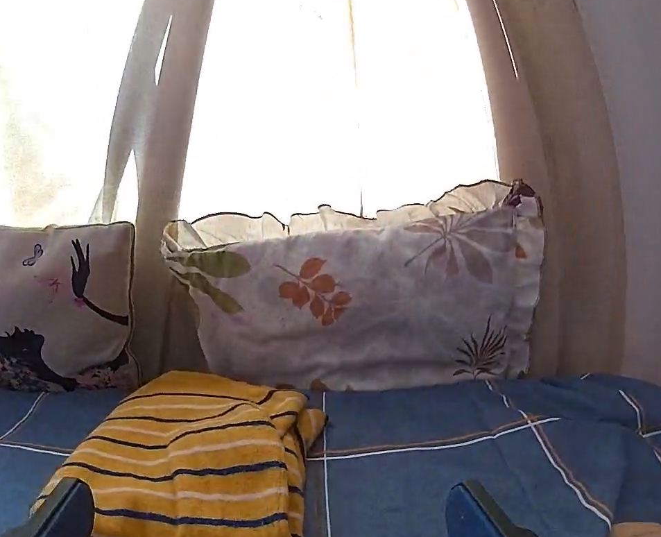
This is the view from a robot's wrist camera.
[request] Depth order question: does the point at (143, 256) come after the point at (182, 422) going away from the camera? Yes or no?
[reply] Yes
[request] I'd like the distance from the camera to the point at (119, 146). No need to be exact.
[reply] 490 mm
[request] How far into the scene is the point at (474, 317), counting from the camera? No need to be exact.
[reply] 510 mm
